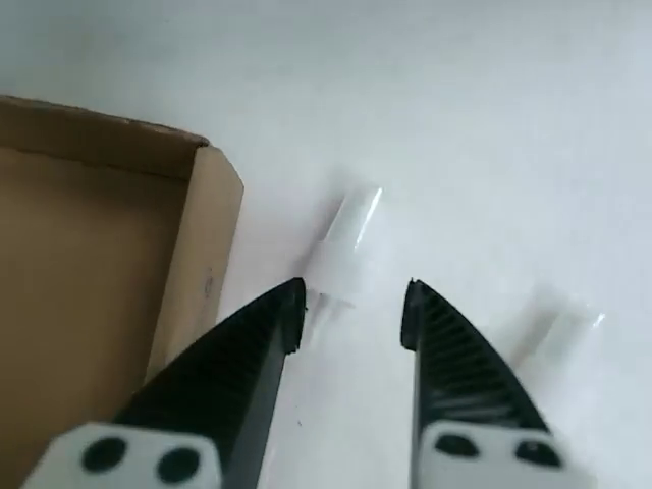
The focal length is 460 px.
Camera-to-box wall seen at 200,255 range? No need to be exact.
Approximately 13 centimeters.
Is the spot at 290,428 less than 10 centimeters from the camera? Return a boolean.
False
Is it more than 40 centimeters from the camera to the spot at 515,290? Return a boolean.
False
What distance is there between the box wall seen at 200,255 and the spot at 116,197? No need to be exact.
Approximately 6 centimeters.
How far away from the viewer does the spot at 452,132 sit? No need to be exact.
Approximately 18 centimeters.
